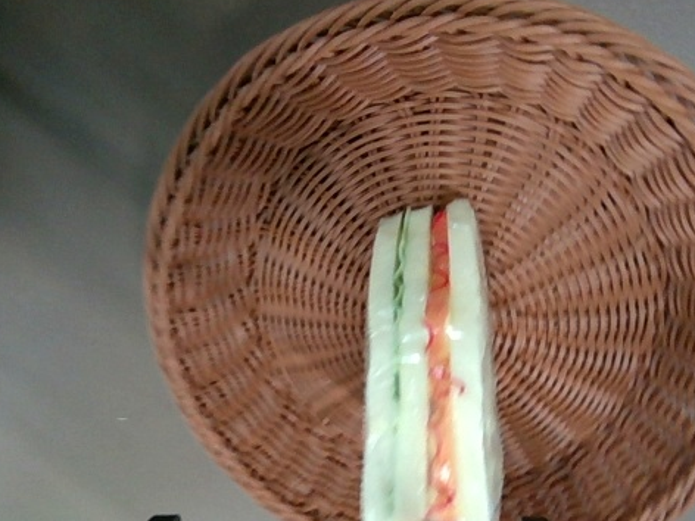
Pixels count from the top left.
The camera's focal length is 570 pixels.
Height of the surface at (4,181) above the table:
0 inches
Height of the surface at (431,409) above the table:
4 inches
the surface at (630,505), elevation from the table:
2 inches
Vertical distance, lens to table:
11 inches
